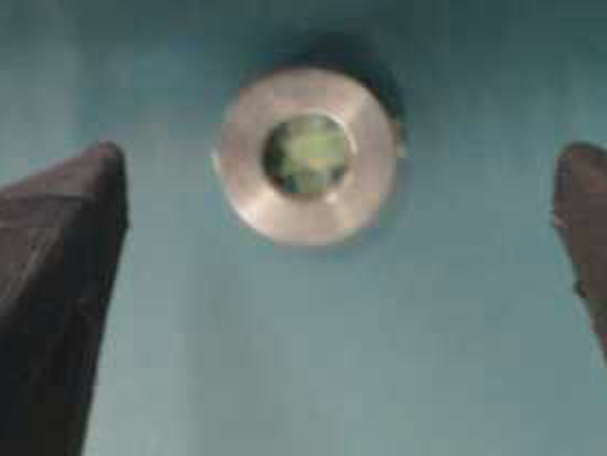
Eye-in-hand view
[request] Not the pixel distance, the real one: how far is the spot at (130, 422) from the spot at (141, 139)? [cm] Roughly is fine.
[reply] Around 4 centimeters
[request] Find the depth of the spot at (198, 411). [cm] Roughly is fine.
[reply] Around 21 centimeters
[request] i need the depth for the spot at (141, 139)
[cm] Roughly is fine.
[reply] Around 20 centimeters
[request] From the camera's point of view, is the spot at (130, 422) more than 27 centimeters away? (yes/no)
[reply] No
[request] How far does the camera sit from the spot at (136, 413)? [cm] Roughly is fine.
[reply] Around 21 centimeters
